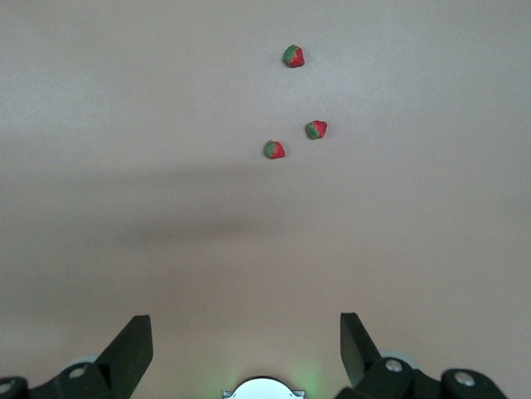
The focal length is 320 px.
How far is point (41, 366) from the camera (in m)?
0.712
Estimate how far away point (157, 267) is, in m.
0.649
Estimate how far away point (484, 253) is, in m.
0.617
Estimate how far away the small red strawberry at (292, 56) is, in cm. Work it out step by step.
Actual span ≈ 3.2 cm
Edges: (290, 46), (294, 66)
Span in the image = sqrt((294 - 290)^2 + (66 - 46)^2) = 20 px
Distance = focal length * actual span / span in the image = 320 * 3.2 / 20 = 51.2 cm
